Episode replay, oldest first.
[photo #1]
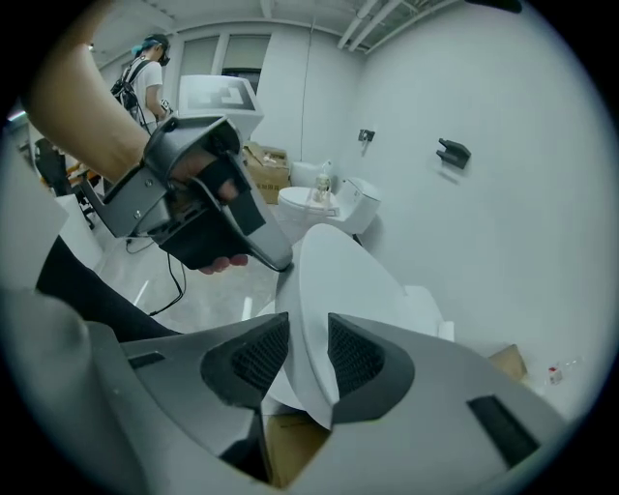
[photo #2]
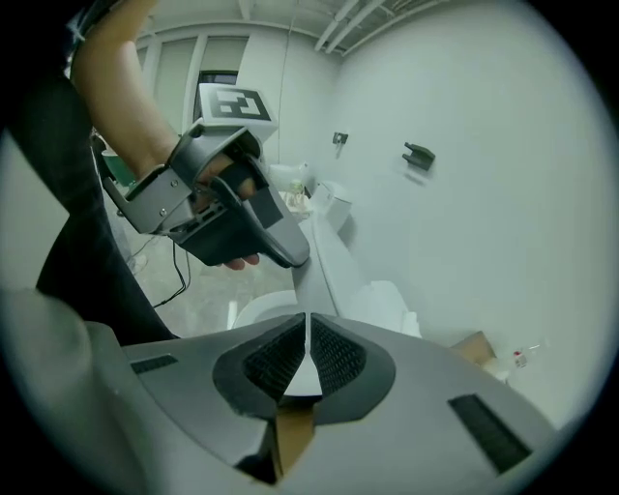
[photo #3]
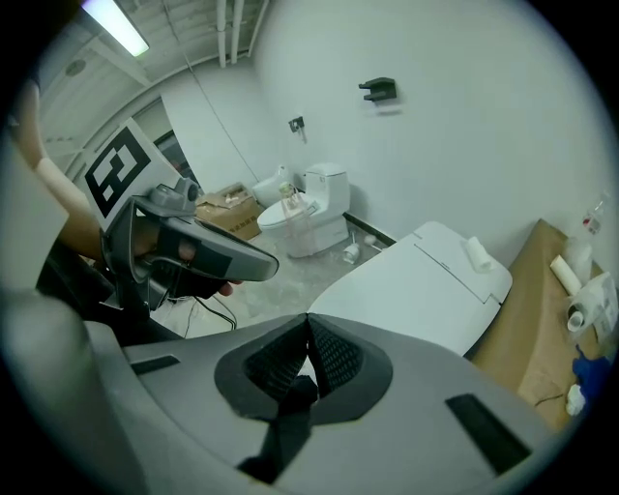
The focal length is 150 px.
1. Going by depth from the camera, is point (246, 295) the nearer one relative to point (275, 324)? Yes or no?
no
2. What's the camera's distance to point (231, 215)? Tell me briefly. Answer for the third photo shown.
Around 149.6 cm.
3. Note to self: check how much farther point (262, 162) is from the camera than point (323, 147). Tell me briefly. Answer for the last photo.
Depth difference is 106.4 cm.
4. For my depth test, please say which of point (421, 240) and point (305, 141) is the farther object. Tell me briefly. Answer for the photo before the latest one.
point (305, 141)
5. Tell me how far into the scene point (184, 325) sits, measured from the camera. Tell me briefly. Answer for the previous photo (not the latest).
Its depth is about 60.3 cm.
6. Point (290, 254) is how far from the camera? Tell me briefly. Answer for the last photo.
It's 129.2 cm away.
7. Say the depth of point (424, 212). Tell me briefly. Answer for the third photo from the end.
74.5 cm or so.
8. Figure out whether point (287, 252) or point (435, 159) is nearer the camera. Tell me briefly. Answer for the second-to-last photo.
Point (287, 252), by the look of it.
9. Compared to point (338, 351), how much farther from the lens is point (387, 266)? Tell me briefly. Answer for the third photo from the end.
93.5 cm, approximately.
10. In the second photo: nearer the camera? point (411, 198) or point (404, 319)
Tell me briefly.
Point (404, 319) is nearer the lens.
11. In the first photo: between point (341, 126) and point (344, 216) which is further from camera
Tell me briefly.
The farther one is point (341, 126).
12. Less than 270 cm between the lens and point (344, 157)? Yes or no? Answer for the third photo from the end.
yes
